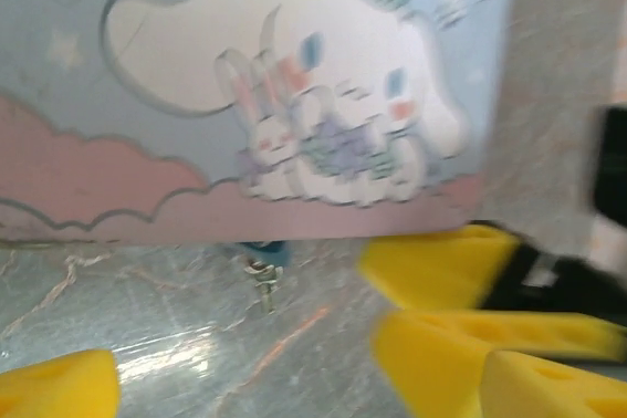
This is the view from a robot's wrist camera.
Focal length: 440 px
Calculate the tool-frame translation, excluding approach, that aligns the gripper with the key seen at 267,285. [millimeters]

left: 15 millimeters, down: 50 millimeters

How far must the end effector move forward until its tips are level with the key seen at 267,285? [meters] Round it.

0.10 meters

